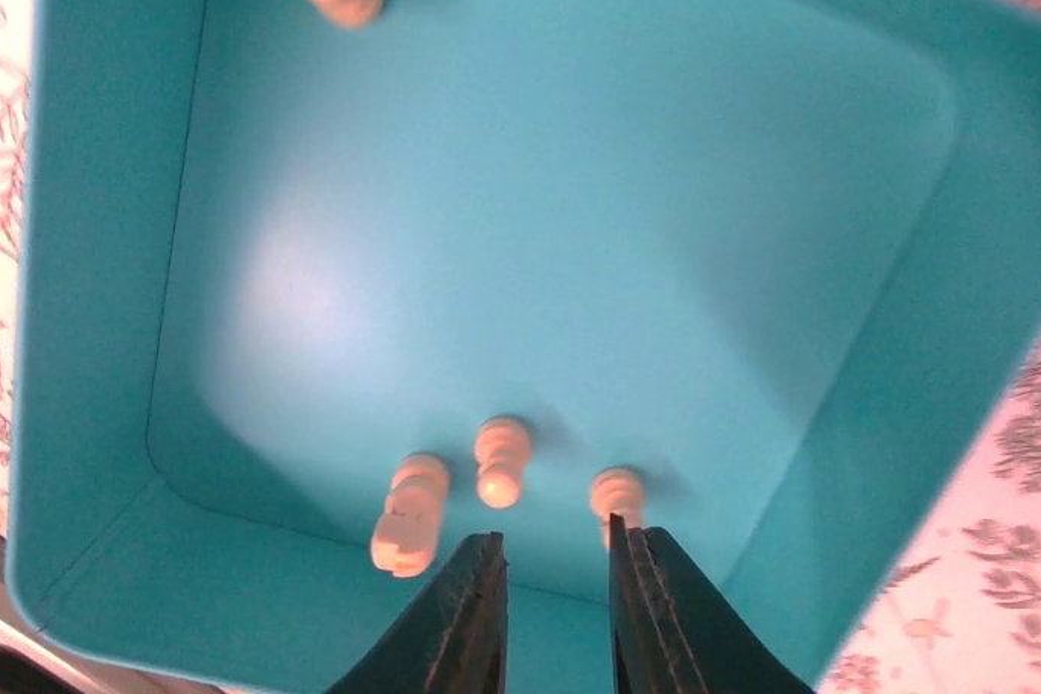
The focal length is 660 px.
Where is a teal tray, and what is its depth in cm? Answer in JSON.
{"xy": [674, 207], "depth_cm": 17.0}
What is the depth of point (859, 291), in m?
0.180
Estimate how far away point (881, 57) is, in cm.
15.8
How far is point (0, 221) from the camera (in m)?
0.166
